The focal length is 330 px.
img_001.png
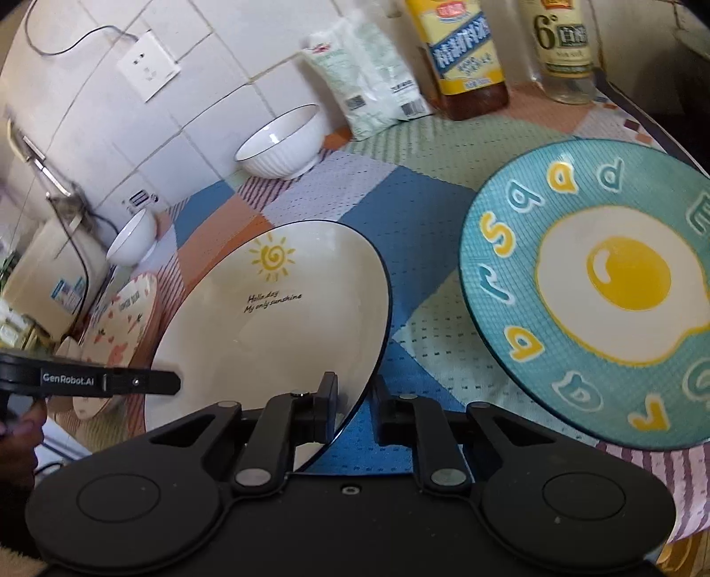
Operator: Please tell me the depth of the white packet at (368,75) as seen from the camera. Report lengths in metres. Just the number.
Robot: 0.295
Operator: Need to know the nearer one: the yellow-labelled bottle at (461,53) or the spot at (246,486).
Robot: spot at (246,486)
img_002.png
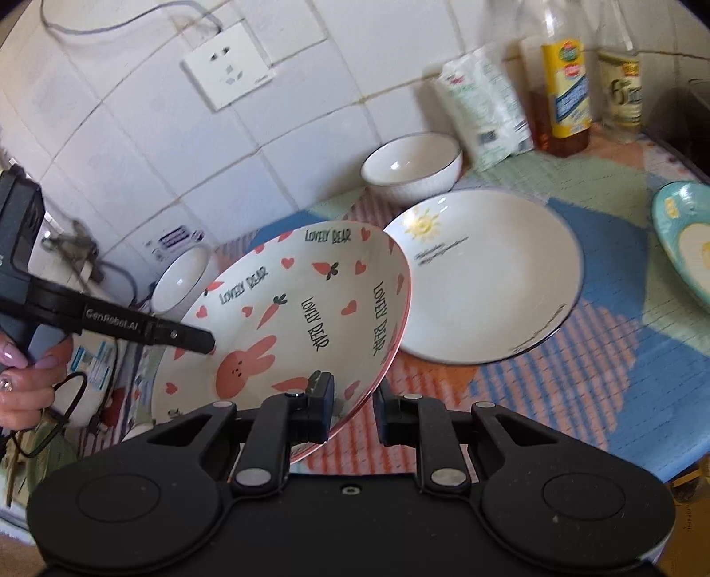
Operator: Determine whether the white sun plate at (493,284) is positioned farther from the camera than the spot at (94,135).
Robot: No.
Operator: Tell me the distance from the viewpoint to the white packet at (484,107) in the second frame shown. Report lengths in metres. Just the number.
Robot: 0.324
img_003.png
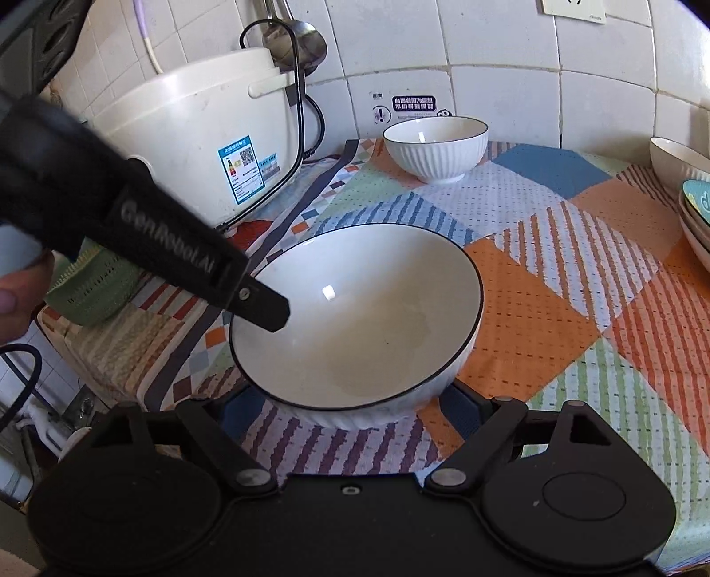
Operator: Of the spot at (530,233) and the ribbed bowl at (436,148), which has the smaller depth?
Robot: spot at (530,233)
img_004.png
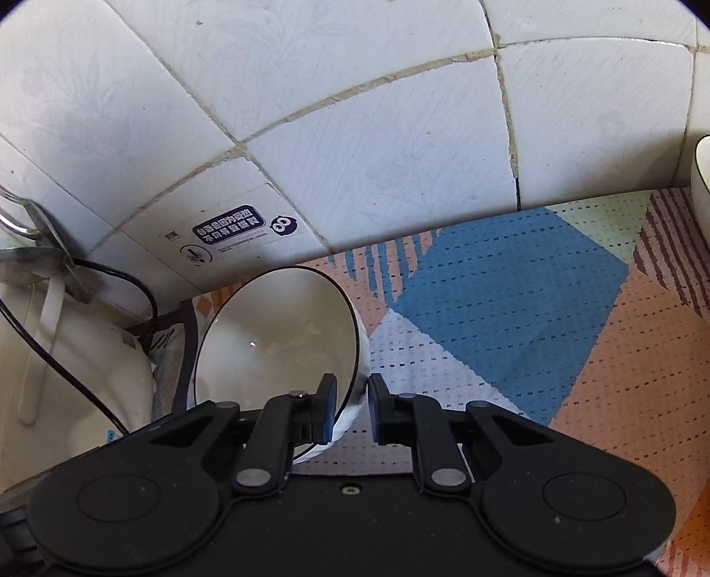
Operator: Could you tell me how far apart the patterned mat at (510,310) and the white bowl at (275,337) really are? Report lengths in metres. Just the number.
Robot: 0.143
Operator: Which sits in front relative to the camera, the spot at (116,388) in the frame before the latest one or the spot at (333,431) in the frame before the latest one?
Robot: spot at (333,431) in the frame before the latest one
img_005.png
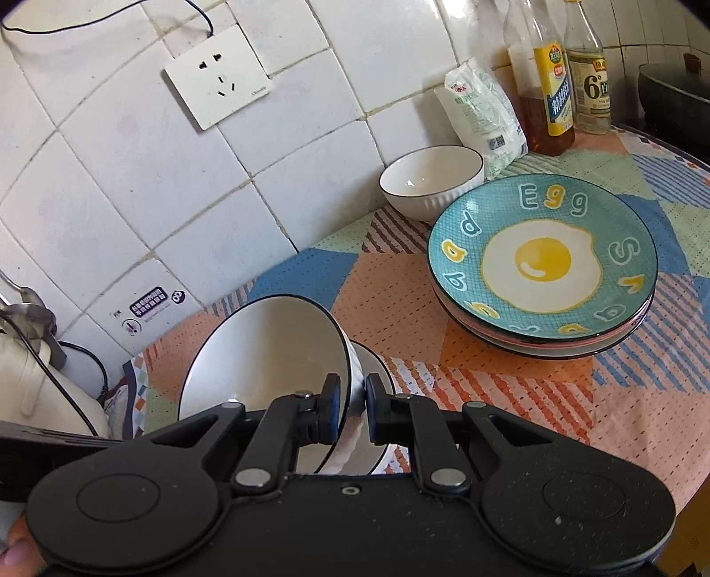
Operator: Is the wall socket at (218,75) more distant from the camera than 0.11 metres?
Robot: Yes.
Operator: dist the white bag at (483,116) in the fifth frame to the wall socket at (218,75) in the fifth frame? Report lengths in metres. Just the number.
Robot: 0.304
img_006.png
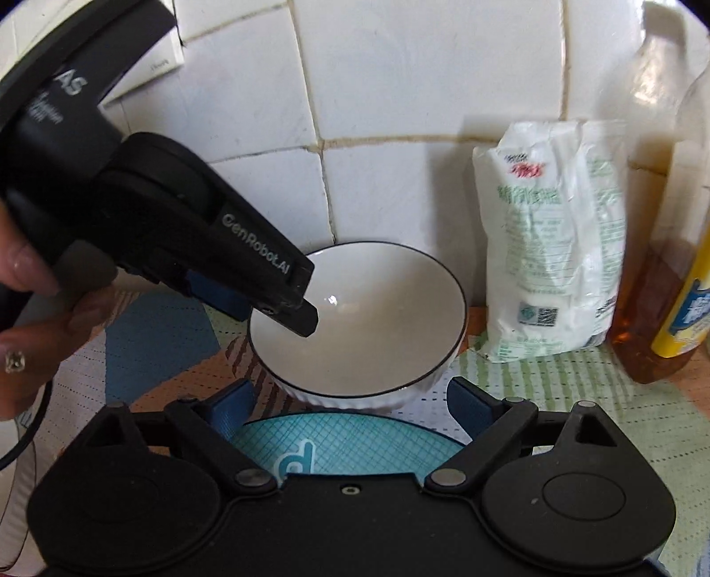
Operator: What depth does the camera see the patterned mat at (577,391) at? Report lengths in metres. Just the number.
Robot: 0.176
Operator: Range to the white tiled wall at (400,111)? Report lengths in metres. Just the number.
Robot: 0.165
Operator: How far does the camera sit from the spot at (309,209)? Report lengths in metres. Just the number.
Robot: 0.224
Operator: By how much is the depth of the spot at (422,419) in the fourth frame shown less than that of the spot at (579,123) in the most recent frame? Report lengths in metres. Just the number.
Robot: 0.050
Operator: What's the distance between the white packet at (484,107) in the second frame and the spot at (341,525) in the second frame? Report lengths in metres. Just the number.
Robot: 0.425
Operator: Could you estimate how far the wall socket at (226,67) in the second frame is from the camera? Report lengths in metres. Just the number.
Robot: 0.303
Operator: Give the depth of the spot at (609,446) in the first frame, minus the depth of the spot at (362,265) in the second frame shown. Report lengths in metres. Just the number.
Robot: -0.097
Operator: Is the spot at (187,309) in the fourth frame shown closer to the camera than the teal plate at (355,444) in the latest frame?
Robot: No.
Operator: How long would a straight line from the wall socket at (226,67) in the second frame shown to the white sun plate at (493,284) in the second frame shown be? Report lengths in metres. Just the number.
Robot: 0.388
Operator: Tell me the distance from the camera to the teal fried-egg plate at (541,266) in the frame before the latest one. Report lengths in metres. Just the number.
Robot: 0.243
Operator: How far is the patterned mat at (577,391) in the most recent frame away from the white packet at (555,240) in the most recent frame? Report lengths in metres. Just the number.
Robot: 0.105
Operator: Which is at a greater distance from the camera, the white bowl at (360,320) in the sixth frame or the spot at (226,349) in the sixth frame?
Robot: spot at (226,349) in the sixth frame
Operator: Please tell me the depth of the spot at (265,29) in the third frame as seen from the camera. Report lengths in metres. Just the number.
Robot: 0.317
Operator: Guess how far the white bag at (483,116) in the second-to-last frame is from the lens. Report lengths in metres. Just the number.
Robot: 0.328
